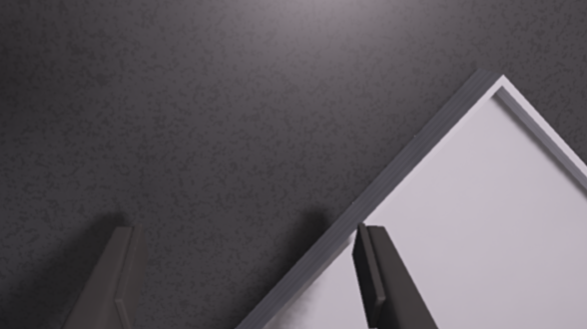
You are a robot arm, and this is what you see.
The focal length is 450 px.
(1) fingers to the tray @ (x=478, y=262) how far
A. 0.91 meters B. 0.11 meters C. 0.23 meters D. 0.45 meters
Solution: B
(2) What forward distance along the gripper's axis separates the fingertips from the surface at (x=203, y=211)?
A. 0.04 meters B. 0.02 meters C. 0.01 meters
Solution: B
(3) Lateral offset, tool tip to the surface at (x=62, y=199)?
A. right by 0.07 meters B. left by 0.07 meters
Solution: B
